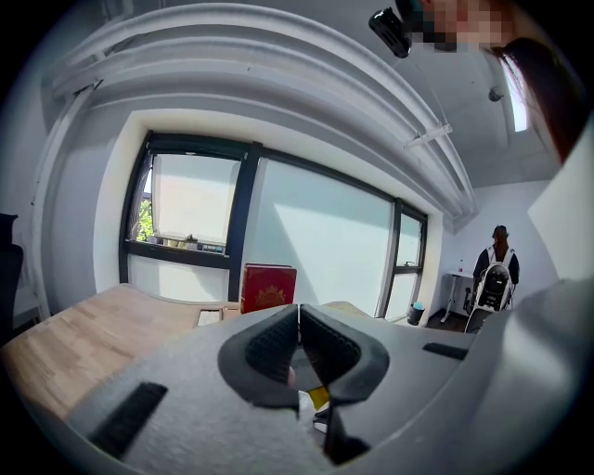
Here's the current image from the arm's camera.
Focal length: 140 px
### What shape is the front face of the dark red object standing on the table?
Its front face is roughly rectangular.

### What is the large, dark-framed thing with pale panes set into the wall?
A window

### The point at (426, 265) is how far from the camera? (in centimetres)
That's 164.5 cm.

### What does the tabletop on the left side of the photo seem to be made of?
It seems to be made of light-coloured wood.

### what is distance between the red case at pixel (268, 288) and the point at (298, 276)
(in centimetres)
Close to 76.0 cm.

